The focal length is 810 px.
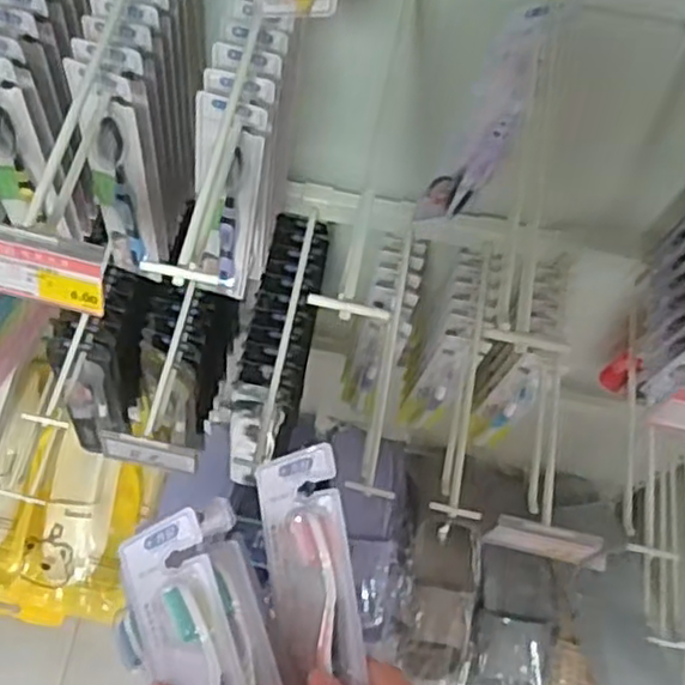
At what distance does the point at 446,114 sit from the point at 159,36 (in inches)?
9.90

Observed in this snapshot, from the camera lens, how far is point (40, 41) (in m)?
0.528

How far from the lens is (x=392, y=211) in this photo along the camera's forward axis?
828mm

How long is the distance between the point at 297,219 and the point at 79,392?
0.894 ft

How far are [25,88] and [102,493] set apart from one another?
84.0 centimetres

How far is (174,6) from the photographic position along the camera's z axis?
1.819ft

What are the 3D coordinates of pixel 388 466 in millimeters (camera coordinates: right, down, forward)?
(65, 206, 1304)

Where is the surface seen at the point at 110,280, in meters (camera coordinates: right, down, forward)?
(-0.221, -0.055, 0.746)

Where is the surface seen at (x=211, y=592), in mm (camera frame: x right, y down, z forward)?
(-73, 137, 419)

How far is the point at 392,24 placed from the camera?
2.118 feet

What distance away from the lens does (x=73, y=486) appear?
3.984 feet

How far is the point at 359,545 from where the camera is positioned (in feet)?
4.055

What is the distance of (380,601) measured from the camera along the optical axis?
122.6 cm

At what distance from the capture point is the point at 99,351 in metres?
0.726

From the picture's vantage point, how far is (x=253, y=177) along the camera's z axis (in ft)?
1.797

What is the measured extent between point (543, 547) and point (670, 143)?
0.343 m
